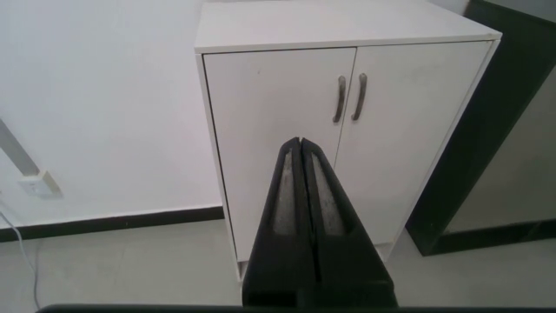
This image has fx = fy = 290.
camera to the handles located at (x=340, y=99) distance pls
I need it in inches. Around 20.4in.
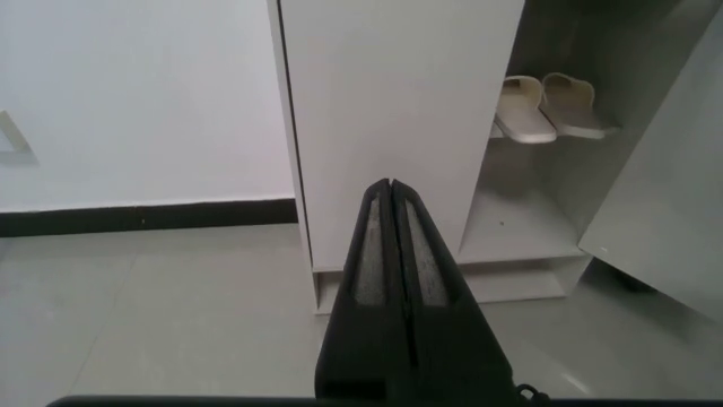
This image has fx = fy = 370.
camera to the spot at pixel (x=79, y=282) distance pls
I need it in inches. Around 31.6in.
